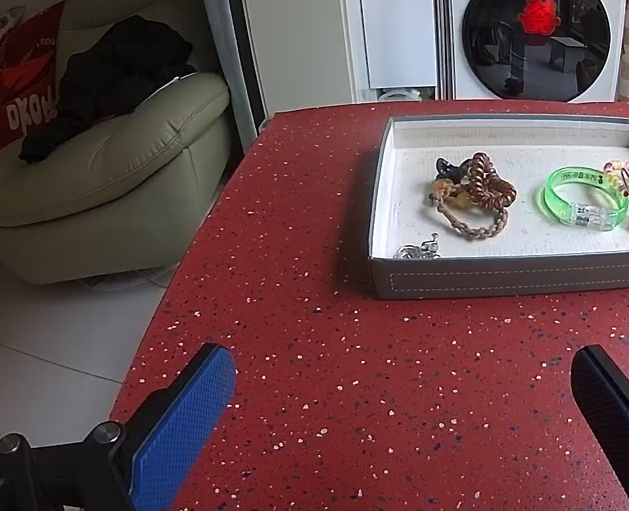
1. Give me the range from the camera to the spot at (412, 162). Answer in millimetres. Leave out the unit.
380
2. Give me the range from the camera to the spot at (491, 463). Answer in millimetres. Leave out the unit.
167
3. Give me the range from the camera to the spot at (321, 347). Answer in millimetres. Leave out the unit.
248
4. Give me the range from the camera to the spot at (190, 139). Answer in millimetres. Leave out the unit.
896
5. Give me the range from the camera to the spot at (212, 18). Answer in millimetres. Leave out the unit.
952
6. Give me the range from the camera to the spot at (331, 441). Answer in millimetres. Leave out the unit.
200
